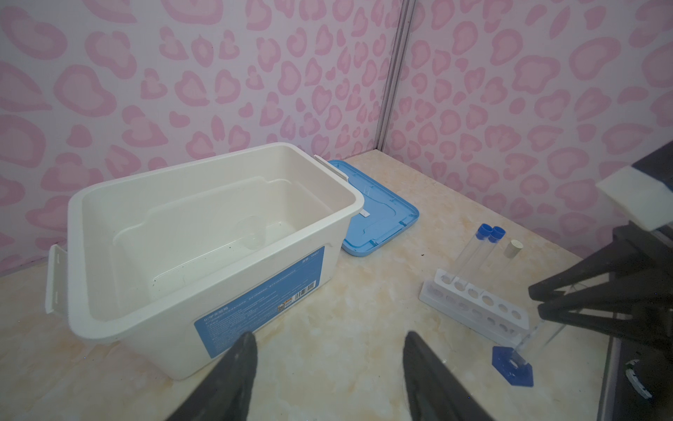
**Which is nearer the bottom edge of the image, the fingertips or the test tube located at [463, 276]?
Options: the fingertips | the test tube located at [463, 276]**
the fingertips

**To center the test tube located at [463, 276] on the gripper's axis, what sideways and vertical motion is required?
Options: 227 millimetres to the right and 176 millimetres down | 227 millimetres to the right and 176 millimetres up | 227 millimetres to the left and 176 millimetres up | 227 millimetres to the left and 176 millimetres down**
227 millimetres to the right and 176 millimetres down

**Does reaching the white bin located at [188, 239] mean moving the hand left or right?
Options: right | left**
left

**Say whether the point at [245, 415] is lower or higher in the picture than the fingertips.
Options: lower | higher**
lower

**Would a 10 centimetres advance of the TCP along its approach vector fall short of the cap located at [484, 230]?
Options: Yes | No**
Yes

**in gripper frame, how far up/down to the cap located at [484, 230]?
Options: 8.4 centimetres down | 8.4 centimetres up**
8.4 centimetres down

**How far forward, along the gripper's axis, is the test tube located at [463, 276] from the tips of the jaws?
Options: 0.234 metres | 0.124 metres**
0.234 metres

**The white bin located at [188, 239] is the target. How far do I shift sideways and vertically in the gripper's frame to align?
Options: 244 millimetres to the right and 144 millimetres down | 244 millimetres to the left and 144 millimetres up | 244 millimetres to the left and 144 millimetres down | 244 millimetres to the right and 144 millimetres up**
244 millimetres to the left and 144 millimetres down

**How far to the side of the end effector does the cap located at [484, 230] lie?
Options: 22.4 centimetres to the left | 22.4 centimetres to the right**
22.4 centimetres to the right

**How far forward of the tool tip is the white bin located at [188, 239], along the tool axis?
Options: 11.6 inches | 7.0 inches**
11.6 inches

